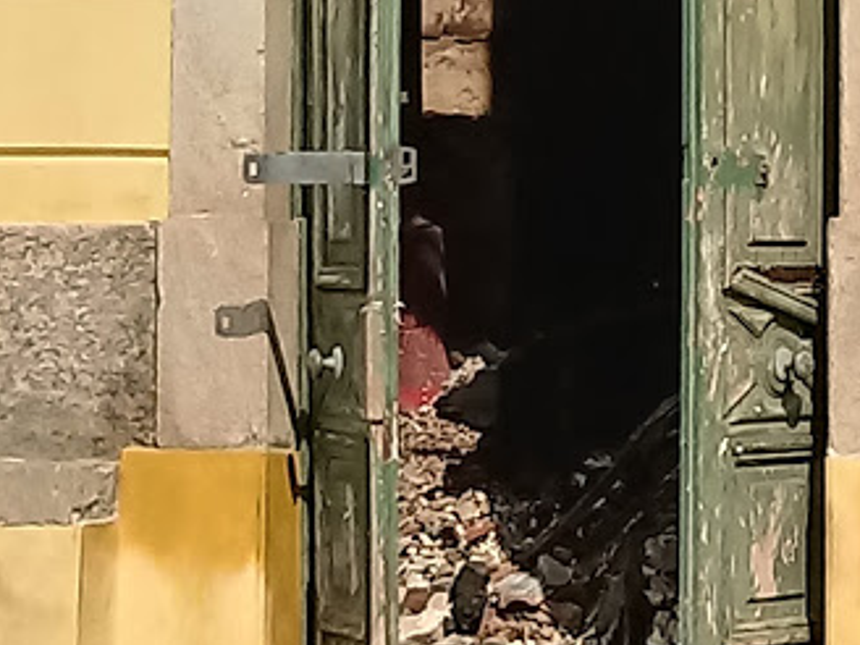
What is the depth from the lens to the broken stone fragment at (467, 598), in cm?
881.2
